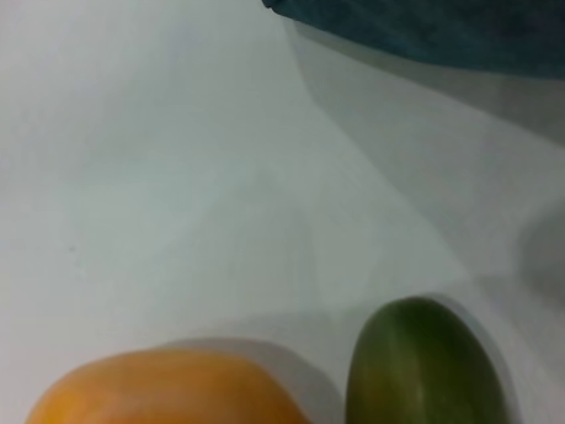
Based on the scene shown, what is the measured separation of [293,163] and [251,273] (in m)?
0.037

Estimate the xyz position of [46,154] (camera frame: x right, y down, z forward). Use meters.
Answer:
(-0.076, -0.019, 0.239)

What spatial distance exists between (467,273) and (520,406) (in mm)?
39

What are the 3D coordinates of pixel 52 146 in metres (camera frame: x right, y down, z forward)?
(-0.075, -0.021, 0.240)

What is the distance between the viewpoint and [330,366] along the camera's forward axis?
0.216 meters

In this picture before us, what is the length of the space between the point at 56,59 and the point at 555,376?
18.2 centimetres

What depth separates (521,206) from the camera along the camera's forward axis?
222 millimetres

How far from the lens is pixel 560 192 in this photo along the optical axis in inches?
8.76

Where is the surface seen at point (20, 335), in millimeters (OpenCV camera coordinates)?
(-80, 38, 225)

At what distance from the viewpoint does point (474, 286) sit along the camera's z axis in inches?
8.57

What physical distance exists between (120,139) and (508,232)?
12.3cm

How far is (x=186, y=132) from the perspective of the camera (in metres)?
0.239

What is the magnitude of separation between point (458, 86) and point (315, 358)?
0.305 ft

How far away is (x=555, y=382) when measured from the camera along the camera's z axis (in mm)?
210

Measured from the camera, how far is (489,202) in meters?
0.223

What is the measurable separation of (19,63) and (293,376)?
0.136 meters

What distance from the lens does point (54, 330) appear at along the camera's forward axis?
22.5 centimetres

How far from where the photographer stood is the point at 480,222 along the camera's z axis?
222 millimetres
